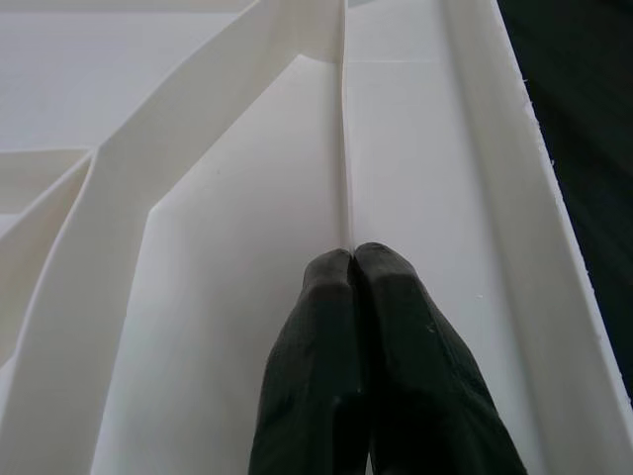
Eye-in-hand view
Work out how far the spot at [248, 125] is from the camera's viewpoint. 15.8cm
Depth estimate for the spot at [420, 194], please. 12.8cm
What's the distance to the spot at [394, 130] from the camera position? 14.2cm
